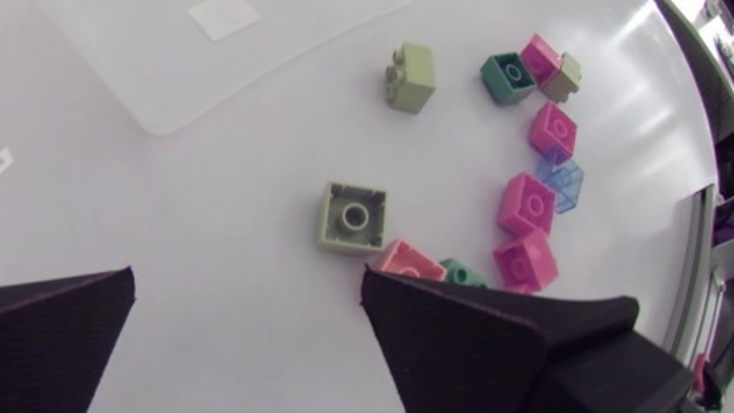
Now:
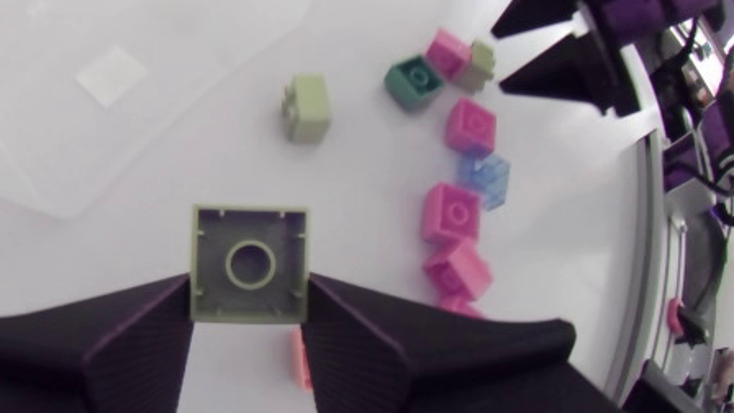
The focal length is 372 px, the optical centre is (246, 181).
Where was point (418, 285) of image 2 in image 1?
[489, 270]
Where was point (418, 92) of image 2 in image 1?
[512, 85]
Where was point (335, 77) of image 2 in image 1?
[435, 59]
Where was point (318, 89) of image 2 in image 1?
[426, 59]
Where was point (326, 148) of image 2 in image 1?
[421, 119]
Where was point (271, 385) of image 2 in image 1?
[330, 340]
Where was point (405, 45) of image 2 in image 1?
[501, 44]
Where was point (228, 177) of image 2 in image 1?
[326, 126]
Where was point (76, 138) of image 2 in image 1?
[179, 64]
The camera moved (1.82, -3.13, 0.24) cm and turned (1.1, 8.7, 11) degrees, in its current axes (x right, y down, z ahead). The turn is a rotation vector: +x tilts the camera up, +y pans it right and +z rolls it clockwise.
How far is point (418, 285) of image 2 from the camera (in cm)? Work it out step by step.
In image 1: (489, 270)
Lens distortion: too large to triangulate
Depth by eye ≈ 19.8 cm
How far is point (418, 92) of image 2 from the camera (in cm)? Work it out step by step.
In image 1: (512, 85)
Lens distortion: too large to triangulate
Depth by eye ≈ 23.2 cm
